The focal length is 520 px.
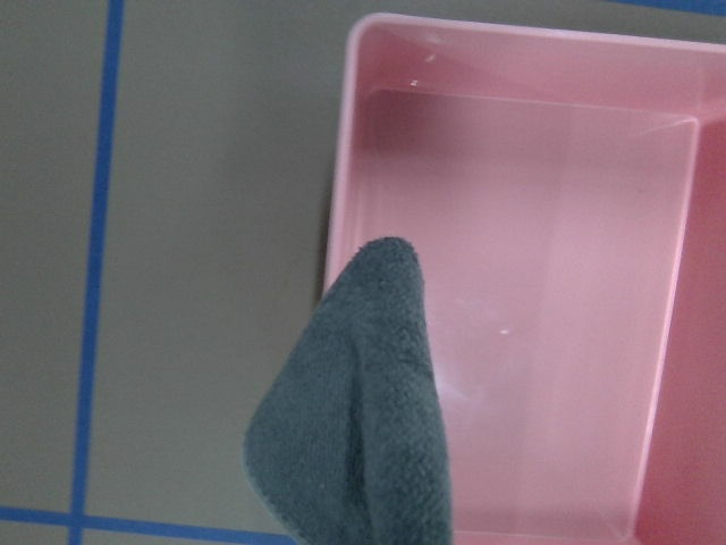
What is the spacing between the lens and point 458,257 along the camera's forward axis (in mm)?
355

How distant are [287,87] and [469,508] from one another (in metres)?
0.32

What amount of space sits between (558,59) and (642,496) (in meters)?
0.30

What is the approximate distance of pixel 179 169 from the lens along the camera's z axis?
1.138ft

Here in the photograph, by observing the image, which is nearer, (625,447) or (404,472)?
(404,472)

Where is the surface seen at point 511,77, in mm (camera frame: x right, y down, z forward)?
(86, -114, 309)

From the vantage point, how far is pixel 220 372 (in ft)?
1.19

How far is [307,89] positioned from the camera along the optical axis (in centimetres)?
34.2

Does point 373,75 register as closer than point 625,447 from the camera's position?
Yes

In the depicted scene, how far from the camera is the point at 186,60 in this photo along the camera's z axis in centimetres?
33.8

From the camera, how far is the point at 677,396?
1.128 ft

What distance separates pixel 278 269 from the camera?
356 mm

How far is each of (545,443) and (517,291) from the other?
0.11 metres

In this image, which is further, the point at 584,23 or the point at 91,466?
the point at 91,466

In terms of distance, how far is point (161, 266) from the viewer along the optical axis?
1.164 ft

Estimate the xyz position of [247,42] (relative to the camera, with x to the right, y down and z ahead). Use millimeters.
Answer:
(-75, -147, 338)

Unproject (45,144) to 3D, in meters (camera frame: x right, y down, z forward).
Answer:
(-0.209, -0.083, 0.343)

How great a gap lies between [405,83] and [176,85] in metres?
0.15

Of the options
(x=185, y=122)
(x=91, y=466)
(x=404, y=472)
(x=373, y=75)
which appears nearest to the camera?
(x=404, y=472)

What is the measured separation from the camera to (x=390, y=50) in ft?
0.92

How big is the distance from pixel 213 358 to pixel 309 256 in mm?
97

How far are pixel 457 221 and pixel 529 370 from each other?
0.12 m

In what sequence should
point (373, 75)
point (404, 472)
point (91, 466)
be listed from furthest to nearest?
point (91, 466) > point (373, 75) > point (404, 472)
